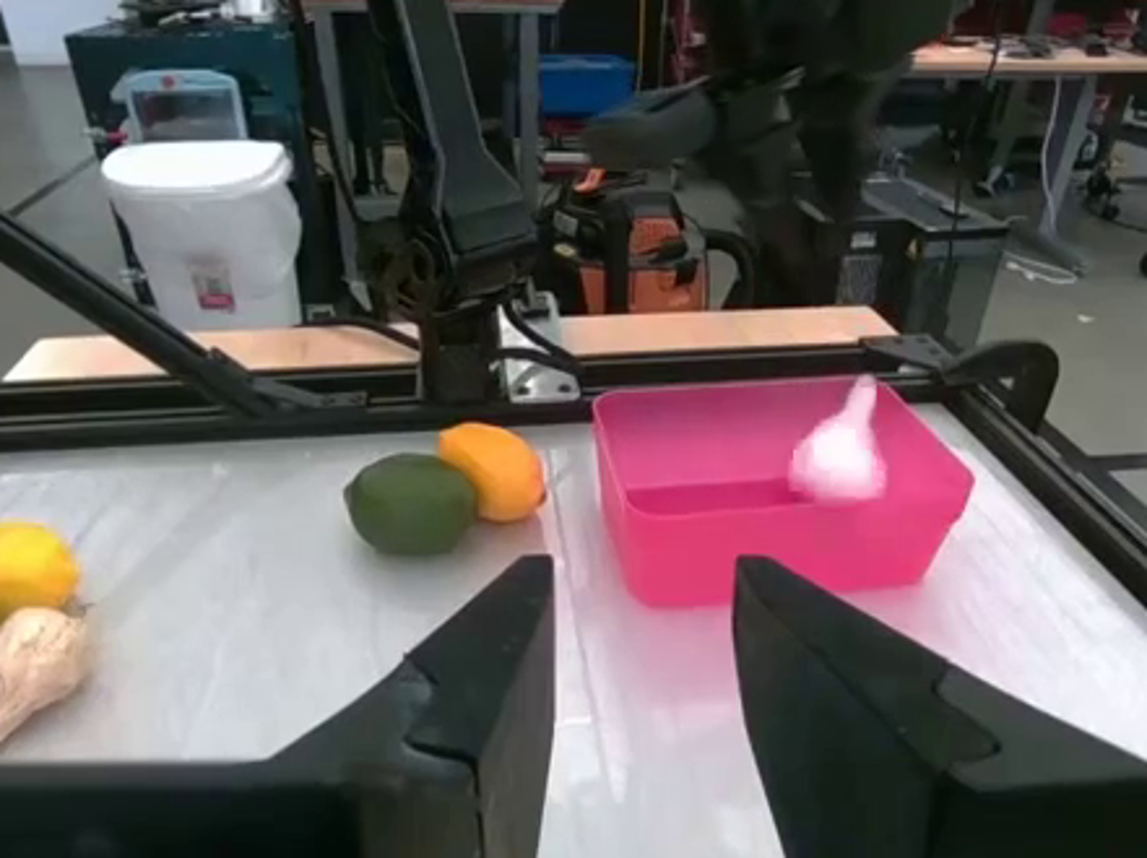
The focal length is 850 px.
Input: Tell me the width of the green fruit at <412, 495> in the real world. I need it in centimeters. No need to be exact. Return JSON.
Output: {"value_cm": 7}
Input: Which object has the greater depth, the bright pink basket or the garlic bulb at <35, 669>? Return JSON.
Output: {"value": "bright pink basket"}
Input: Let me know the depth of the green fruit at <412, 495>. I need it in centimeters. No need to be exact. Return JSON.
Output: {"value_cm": 46}
